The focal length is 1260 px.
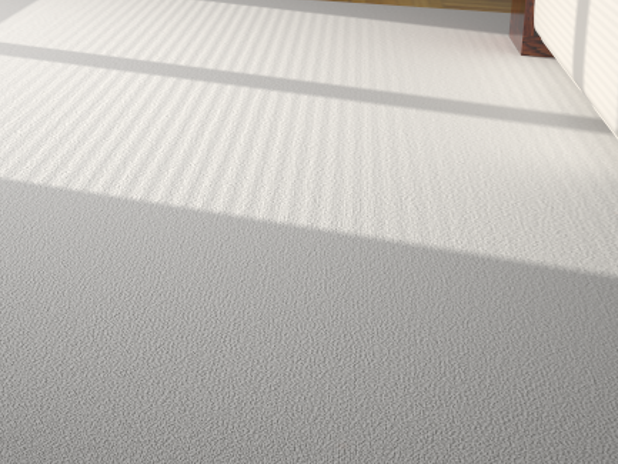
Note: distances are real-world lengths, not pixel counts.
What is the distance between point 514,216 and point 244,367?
1.02m

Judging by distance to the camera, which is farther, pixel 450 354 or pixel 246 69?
pixel 246 69

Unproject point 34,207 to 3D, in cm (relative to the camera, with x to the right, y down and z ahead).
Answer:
(-59, -5, 276)

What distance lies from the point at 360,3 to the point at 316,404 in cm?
391

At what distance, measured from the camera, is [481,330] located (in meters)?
2.28

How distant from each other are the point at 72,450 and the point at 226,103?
2.03m

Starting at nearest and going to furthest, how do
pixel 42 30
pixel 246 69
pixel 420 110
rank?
pixel 420 110
pixel 246 69
pixel 42 30

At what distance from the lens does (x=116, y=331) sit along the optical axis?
7.18ft

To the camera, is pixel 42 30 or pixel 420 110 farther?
pixel 42 30

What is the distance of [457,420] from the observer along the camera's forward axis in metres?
1.96

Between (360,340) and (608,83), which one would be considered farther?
(608,83)

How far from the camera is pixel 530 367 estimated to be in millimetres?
2149

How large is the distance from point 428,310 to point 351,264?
0.82 feet

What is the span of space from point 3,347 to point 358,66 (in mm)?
2463

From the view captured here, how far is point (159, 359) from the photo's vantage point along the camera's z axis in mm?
2100

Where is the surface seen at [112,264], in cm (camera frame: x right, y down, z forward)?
(-38, 6, 247)

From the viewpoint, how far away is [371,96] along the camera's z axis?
3.93 m

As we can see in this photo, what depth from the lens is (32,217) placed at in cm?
270

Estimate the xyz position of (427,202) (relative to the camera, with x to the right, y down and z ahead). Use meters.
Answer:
(0.28, -0.07, 2.96)

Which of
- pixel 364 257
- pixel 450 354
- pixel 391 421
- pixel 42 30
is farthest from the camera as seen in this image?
pixel 42 30

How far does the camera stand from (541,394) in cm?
206

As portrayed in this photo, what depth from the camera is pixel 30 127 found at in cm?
335

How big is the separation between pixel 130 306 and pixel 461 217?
2.91 feet
